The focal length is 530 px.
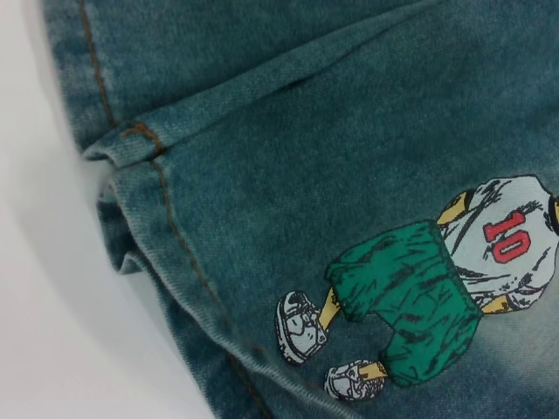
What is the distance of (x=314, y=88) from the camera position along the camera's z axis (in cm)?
20.6

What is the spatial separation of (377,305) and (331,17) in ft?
0.389

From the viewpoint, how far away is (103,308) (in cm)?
18.1

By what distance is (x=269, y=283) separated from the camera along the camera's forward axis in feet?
0.645

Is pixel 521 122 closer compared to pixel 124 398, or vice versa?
pixel 124 398

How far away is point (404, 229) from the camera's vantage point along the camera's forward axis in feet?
0.728

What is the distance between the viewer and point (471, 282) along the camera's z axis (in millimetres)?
231

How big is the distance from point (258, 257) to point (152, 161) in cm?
5.2

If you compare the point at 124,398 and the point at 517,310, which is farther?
the point at 517,310

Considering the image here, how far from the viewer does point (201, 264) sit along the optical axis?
18.4 cm

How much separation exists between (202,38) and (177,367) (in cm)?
12.3

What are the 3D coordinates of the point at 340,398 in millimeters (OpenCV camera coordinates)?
(25, 70, 201)

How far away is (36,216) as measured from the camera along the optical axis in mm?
179

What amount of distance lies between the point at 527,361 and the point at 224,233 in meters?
0.147

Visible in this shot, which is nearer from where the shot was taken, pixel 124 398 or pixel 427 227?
pixel 124 398

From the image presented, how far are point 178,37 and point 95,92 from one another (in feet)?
0.126

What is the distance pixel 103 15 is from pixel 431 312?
172 millimetres

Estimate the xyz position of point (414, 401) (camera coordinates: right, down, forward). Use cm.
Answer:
(5.6, 7.5, 21.2)

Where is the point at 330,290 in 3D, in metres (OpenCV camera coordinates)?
(0.022, 0.031, 0.208)

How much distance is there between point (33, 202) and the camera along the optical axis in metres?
0.180

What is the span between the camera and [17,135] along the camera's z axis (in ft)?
0.597
